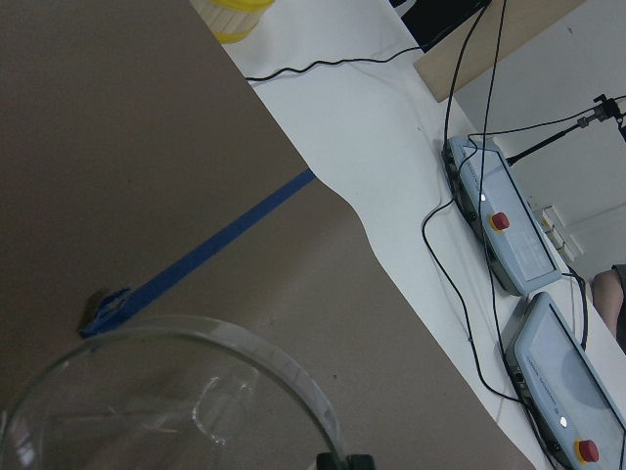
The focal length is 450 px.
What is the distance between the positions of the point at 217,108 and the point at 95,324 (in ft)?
0.594

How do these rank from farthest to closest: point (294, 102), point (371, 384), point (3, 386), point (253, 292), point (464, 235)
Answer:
point (464, 235), point (294, 102), point (371, 384), point (253, 292), point (3, 386)

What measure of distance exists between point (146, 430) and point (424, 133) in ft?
2.276

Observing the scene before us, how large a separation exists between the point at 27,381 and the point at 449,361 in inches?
12.50

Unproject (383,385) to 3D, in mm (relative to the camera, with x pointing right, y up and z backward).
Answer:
(52, -109, -333)

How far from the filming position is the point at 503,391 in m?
0.633

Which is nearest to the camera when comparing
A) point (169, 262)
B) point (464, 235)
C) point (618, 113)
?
point (169, 262)

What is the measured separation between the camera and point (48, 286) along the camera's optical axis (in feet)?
0.701

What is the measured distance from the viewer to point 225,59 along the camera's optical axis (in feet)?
1.184

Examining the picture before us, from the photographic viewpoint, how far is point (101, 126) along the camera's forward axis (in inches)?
10.43

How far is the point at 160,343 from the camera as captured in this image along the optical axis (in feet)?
0.759

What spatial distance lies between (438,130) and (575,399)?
50.0 centimetres

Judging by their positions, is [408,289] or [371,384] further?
[408,289]

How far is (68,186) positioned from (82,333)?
78 mm

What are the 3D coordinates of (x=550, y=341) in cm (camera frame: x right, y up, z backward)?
(38.0, -16.7, -72.7)

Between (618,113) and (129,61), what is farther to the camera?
(618,113)

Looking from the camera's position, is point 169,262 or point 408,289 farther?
point 408,289

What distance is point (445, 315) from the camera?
61.4cm

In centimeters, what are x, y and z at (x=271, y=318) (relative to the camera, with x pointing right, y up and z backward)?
(-2.7, -5.2, -29.0)

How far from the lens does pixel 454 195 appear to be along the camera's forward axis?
2.511 ft

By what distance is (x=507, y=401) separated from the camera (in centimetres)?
62.8

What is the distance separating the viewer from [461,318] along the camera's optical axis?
0.637 metres

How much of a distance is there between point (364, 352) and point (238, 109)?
0.677 ft
